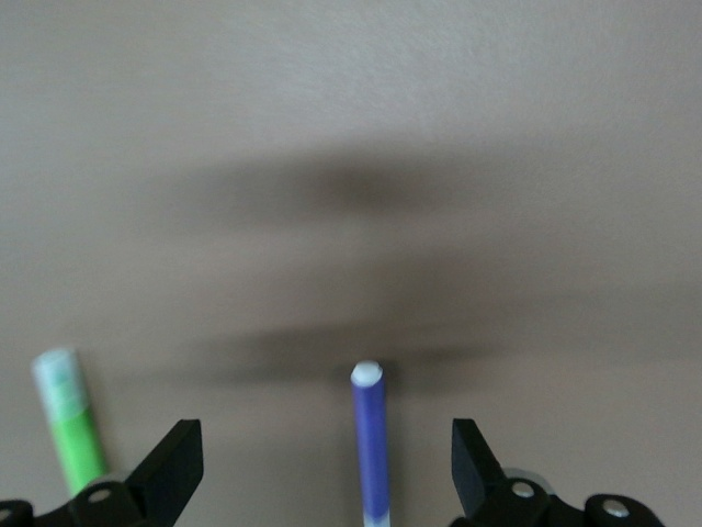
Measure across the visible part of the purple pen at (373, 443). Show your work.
Physical size ≈ 1.6 cm
Edges: (356, 444), (387, 443)
Size in pixels = √((387 - 356)² + (444 - 443)²) = 31 px
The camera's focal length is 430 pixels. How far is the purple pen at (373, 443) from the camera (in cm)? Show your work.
Depth = focal length × physical size / size in pixels = 430 × 1.6 / 31 = 22.2 cm
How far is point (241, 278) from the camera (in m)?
0.20
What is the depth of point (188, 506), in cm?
25.0
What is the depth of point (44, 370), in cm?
21.7
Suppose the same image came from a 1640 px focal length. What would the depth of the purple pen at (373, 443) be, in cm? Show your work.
Depth = focal length × physical size / size in pixels = 1640 × 1.6 / 31 = 84.6 cm
